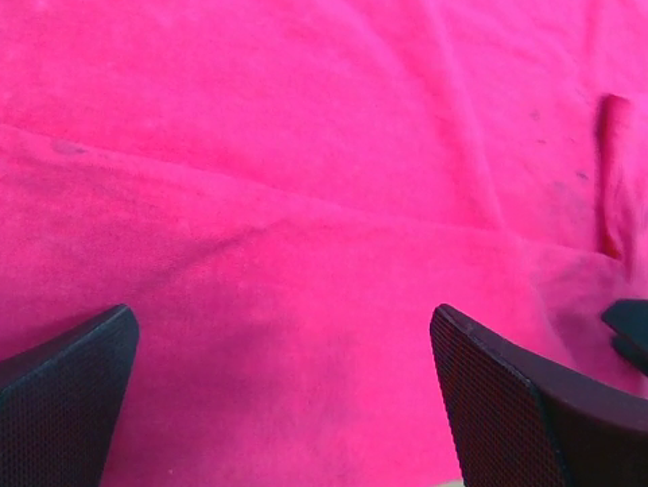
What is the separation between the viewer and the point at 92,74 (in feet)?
0.471

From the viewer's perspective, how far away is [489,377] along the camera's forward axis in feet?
0.347

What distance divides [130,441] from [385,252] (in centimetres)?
11.2

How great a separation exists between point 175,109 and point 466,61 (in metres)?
0.148

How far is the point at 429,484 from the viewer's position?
8.39 inches

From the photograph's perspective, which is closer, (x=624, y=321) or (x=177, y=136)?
(x=177, y=136)

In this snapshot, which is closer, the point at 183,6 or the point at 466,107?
the point at 183,6

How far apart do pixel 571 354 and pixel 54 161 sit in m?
0.257

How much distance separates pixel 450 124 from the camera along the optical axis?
0.763ft

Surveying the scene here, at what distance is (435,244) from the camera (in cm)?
22.3

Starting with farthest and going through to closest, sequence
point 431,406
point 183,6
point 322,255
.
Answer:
point 431,406
point 322,255
point 183,6

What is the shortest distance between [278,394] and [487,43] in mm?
193

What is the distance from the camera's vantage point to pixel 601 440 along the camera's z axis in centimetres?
6.7

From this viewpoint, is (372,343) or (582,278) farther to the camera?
(582,278)

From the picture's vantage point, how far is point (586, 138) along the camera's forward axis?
1.023 ft

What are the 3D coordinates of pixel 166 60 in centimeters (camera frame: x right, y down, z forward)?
(-4.7, -5.5, 15.7)

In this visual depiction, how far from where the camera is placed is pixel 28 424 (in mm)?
91

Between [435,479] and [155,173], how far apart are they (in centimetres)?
16.4

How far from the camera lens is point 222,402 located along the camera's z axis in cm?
16.1

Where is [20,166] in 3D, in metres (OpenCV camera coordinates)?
(-0.078, -0.020, 0.132)

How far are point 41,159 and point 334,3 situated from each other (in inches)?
4.92

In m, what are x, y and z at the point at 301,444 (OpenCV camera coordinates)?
(-0.008, 0.067, 0.174)

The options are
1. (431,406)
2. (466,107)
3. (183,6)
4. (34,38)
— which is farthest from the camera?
(466,107)
